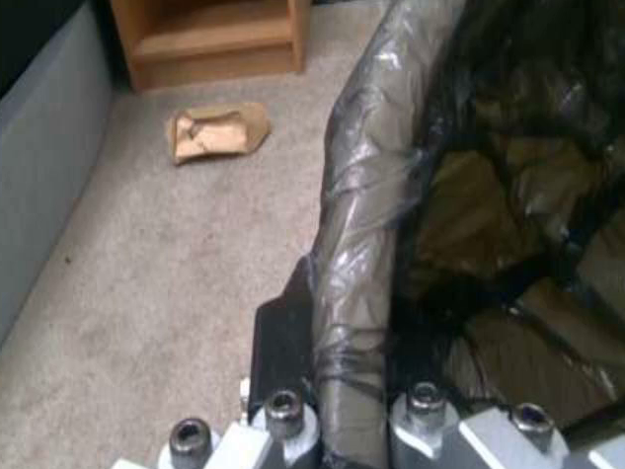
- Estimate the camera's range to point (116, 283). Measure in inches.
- 29.8 in, roughly.
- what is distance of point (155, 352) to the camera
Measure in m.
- About 0.661 m from the camera.
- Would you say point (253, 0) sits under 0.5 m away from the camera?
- No.
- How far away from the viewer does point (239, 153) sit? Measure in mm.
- It's about 966 mm away.
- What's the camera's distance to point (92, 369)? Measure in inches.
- Maybe 25.7 in.
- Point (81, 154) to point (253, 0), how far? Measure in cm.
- ~57.2 cm
